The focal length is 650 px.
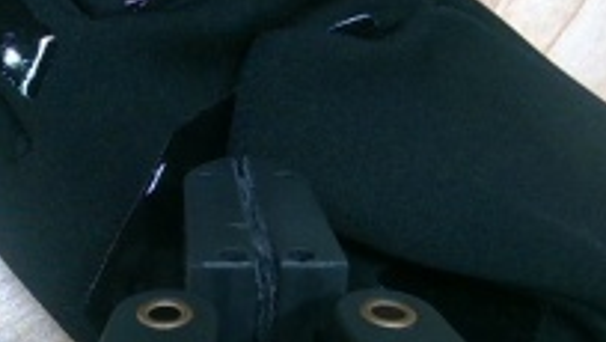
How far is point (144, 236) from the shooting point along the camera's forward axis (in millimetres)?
98

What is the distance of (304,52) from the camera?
4.74 inches

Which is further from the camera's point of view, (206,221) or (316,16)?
(316,16)

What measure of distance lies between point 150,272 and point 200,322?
0.084ft

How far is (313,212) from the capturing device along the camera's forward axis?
0.10 meters

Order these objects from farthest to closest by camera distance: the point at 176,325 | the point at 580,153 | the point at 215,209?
the point at 580,153 > the point at 215,209 > the point at 176,325

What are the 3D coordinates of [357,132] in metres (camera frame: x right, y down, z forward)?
(0.009, -0.006, 0.117)

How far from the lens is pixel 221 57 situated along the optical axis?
117 mm

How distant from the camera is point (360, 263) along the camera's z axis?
4.28 inches

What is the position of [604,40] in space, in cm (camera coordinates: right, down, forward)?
(6.3, -2.7, 15.2)

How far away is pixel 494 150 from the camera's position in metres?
0.12

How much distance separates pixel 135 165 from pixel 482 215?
58mm

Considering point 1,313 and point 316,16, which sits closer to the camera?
point 1,313

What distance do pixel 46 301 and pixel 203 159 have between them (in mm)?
35

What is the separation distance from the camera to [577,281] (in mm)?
110

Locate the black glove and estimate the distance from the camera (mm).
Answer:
(458,150), 120 mm

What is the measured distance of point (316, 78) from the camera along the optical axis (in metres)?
0.12

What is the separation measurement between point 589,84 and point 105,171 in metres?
0.10
